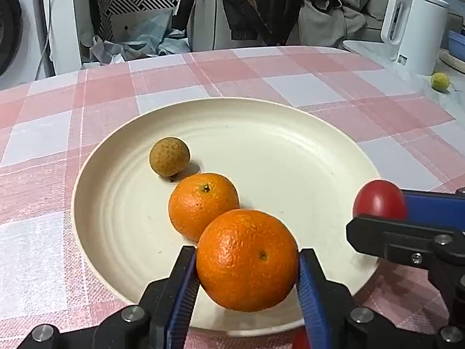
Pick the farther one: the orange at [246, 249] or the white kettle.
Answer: The white kettle.
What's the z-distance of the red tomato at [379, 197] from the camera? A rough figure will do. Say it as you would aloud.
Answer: Fourteen centimetres.
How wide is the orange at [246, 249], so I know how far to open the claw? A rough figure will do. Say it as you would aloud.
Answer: Four centimetres.
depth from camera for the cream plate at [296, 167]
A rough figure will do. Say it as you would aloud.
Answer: Twenty-three centimetres.
